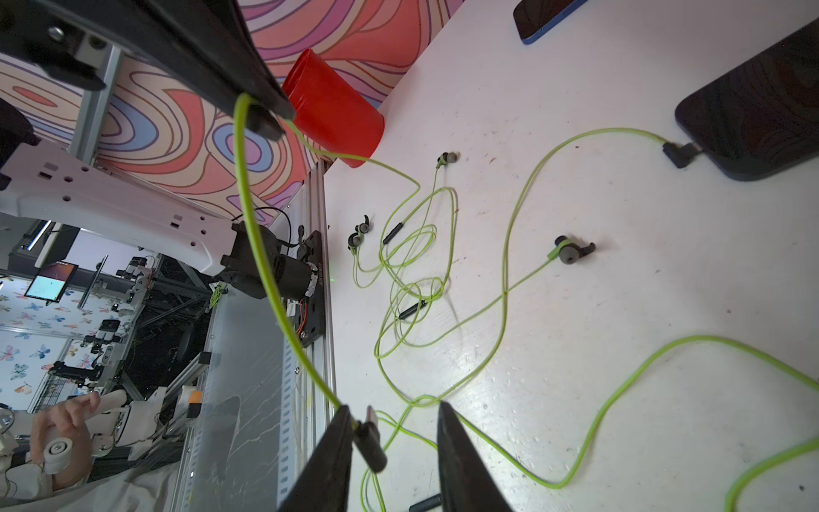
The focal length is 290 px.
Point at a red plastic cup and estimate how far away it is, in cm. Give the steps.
Position in the image: (337, 118)
Edges: (307, 135), (352, 87)
Size in pixels = sqrt((352 - 307)^2 + (135 - 87)^2) = 66 px
Physical size ≈ 10.3 cm
Depth = focal length * physical size / size in pixels = 290 * 10.3 / 66 = 45.3 cm
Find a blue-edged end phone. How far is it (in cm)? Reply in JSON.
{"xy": [544, 16], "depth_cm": 32.0}
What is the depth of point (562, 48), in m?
0.299
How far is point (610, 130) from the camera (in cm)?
23.8
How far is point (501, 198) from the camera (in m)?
0.292
